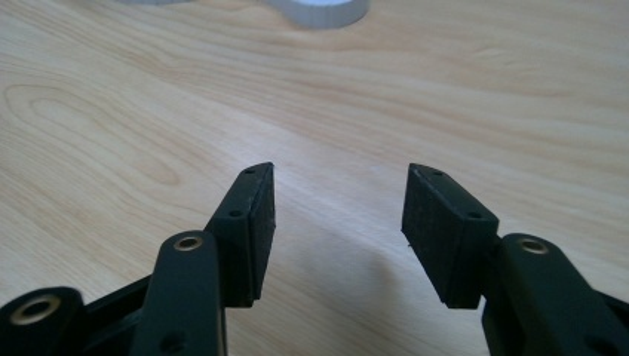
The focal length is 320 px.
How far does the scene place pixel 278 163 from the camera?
0.146 m

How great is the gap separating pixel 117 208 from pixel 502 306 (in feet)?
0.459

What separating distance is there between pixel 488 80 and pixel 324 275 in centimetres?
13.7

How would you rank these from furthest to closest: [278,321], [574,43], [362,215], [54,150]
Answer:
[574,43] → [54,150] → [362,215] → [278,321]

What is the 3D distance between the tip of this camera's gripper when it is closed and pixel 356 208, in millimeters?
23

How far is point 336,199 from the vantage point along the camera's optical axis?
135 millimetres

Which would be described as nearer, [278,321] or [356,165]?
[278,321]

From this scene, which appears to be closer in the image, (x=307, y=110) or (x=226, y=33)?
(x=307, y=110)

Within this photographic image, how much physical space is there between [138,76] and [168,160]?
0.066 metres

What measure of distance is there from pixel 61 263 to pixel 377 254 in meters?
0.121

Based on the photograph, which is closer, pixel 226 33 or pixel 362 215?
pixel 362 215

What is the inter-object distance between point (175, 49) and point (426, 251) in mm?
182

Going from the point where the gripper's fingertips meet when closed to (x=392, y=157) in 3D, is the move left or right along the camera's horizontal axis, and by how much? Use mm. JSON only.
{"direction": "right", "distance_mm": 27}

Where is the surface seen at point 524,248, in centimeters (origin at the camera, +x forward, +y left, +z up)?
(6.6, -4.3, -1.5)

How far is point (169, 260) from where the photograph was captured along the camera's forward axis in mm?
62

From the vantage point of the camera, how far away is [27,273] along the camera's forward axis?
0.396 feet

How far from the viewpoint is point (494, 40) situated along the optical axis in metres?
0.191

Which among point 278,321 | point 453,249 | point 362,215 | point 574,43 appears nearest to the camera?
point 453,249

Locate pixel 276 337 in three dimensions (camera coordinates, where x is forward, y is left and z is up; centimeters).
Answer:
(10.8, 1.2, -5.4)

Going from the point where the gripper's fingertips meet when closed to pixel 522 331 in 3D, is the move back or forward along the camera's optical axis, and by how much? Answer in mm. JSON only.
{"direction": "back", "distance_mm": 56}

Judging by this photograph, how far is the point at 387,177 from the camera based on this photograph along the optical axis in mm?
141

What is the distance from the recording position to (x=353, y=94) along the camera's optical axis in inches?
6.65

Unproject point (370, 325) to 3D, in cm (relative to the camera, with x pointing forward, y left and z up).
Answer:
(10.9, -1.9, -5.0)

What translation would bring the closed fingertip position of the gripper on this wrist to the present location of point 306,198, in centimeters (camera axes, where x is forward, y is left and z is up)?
(2.4, 1.2, -0.2)

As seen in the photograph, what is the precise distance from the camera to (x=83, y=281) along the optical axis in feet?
0.390

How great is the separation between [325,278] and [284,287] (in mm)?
15

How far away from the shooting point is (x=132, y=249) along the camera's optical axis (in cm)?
12.5
